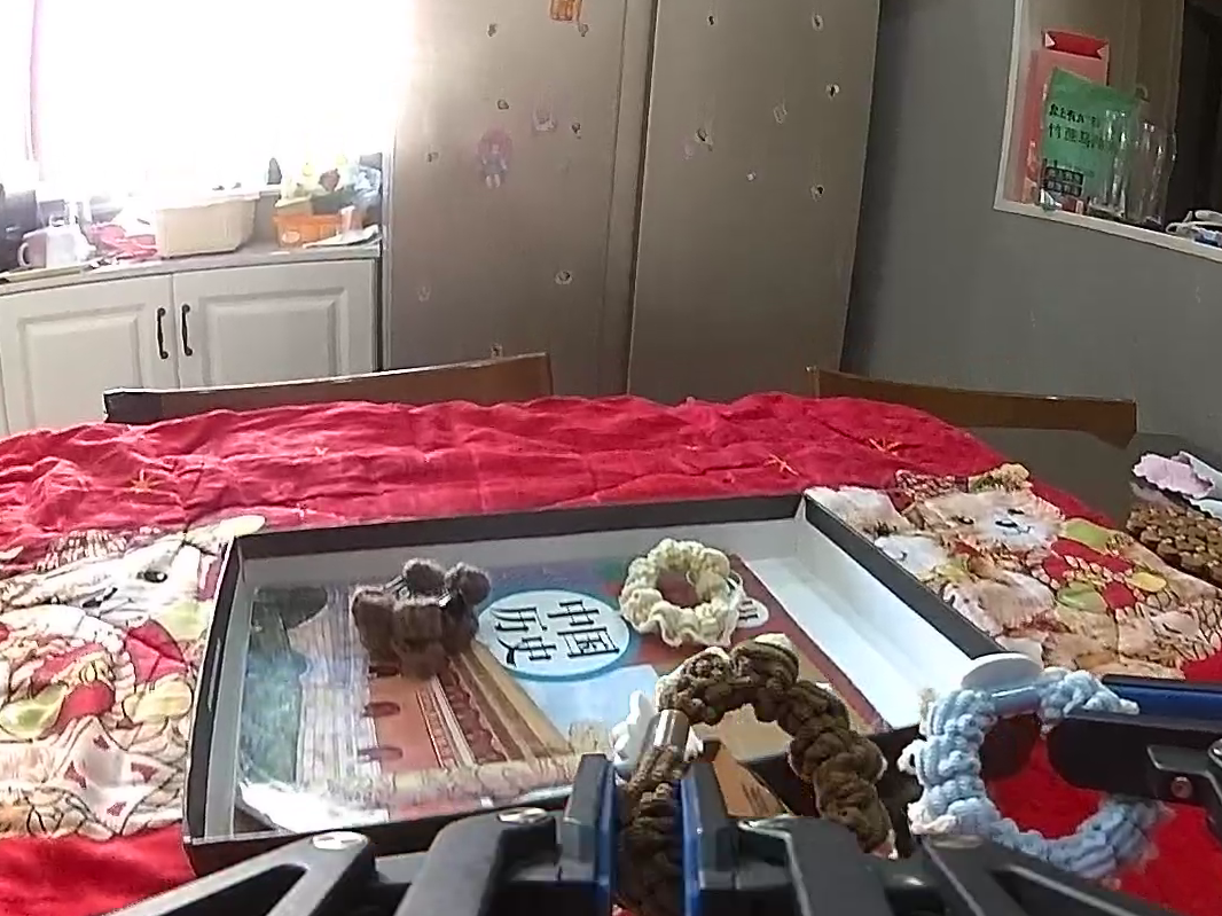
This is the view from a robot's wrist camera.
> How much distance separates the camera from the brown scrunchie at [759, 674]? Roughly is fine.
Approximately 179 mm.
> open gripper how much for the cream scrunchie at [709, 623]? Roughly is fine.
Approximately 56 mm.
